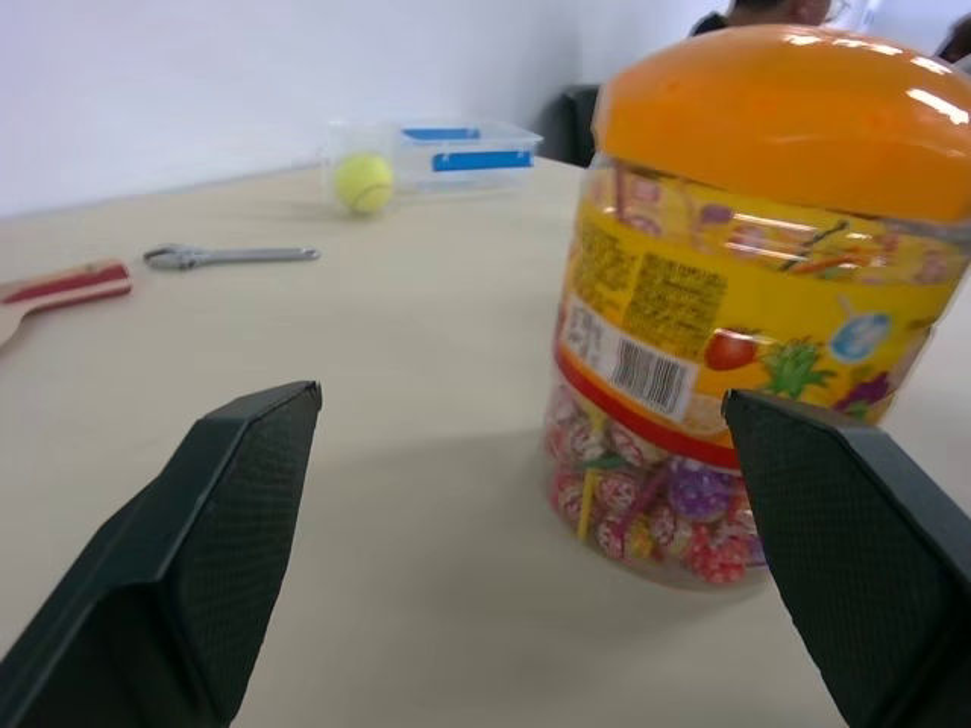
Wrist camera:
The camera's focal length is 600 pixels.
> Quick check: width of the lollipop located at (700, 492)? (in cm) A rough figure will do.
2
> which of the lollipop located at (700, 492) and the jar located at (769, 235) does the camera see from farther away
lollipop
